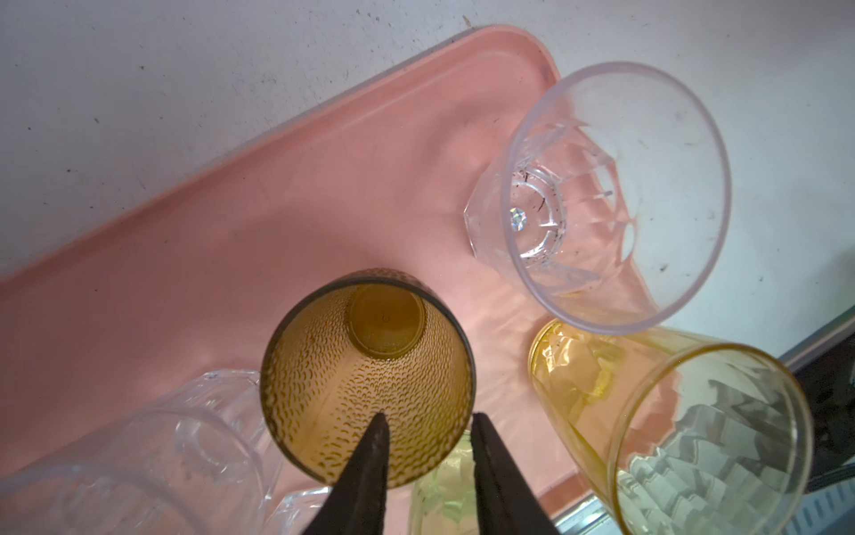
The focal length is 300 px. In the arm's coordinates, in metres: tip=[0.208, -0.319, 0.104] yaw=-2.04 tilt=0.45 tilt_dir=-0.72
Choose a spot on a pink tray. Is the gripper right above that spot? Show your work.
Pink tray: pixel (161, 302)
Where the gripper would land: (410, 352)
Gap right in the image ≈ -0.139 m
Gap up in the image ≈ 0.029 m
Image right, in the arm's axes = (cos(yaw), sin(yaw)) = (cos(-2.04), sin(-2.04)) = (-0.452, -0.892)
Image up, in the arm's axes = (-sin(yaw), cos(yaw)) = (0.892, -0.452)
Move = gap right · image right + gap up · image up = -0.139 · (-0.452, -0.892) + 0.029 · (0.892, -0.452) = (0.089, 0.111) m
New position = tip + move = (0.208, -0.319) + (0.089, 0.111) = (0.297, -0.208) m
Distance to move = √(0.089² + 0.111²) = 0.142 m
Lined up (within 0.02 m)? 0.142 ≥ 0.02, so no
